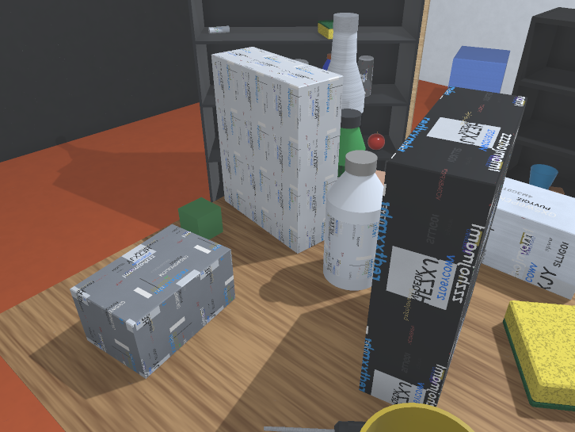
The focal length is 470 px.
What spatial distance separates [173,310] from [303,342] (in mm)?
123

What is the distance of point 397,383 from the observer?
363 mm

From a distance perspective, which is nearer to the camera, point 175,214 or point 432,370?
point 432,370

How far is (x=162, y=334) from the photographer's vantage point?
403 mm

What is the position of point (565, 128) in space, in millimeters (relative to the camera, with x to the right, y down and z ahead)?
(973, -307, 1634)

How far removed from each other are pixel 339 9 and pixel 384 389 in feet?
5.181

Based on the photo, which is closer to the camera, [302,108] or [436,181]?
[436,181]

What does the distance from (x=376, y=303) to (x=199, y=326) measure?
0.190m

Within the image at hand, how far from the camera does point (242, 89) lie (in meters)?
0.519

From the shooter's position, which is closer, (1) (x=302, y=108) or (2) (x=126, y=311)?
(2) (x=126, y=311)

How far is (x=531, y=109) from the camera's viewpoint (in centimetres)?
168.1

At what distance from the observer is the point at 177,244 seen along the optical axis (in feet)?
1.500

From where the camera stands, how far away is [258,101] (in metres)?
0.503

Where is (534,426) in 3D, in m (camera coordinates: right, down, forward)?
(0.193, 0.164, 0.361)

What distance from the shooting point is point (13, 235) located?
210.7 centimetres

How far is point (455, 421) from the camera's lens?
0.882ft

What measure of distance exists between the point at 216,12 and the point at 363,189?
1462 millimetres
